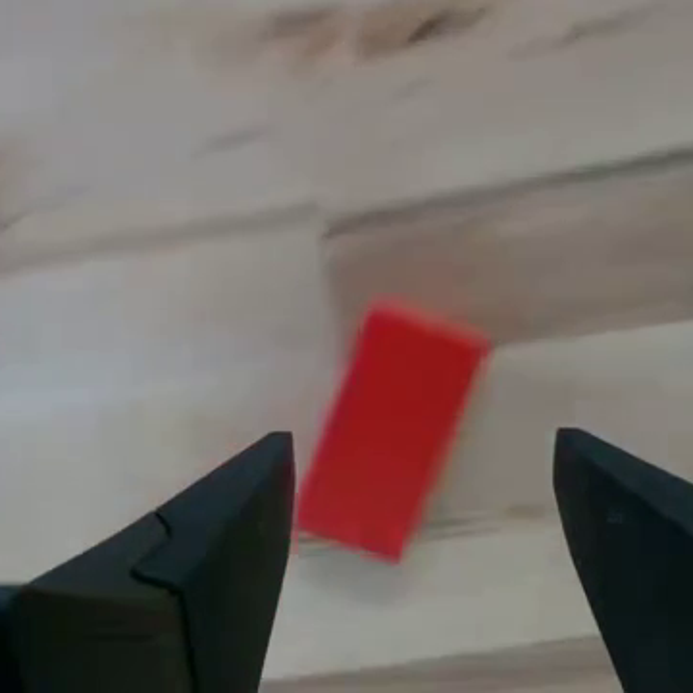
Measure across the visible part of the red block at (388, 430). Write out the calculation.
Physical size ~ 3.1 cm
Edges: (330, 408), (448, 454)
Apparent size = sqrt((448 - 330)**2 + (454 - 408)**2) = 127 px
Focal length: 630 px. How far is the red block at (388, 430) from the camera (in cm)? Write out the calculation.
Distance = focal length * physical size / apparent size = 630 * 3.1 / 127 = 15.4 cm
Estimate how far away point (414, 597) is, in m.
0.175
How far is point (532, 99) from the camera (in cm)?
15.0
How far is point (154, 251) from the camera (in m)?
0.157
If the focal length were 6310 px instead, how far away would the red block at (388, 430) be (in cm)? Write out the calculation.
Distance = focal length * physical size / apparent size = 6310 * 3.1 / 127 = 154.0 cm
